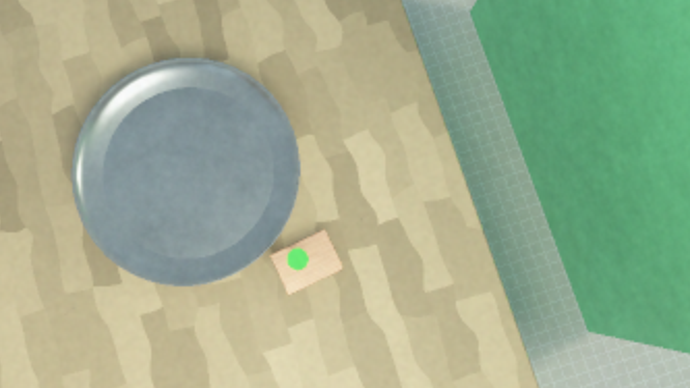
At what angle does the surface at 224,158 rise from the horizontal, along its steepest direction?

0 deg.

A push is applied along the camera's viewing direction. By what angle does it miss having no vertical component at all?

84 deg.

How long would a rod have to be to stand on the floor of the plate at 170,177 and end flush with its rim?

2 cm.

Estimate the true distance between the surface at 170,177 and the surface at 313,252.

19 cm.

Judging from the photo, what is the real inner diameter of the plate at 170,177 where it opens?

26 cm.

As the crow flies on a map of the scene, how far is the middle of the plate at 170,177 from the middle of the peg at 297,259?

16 cm.

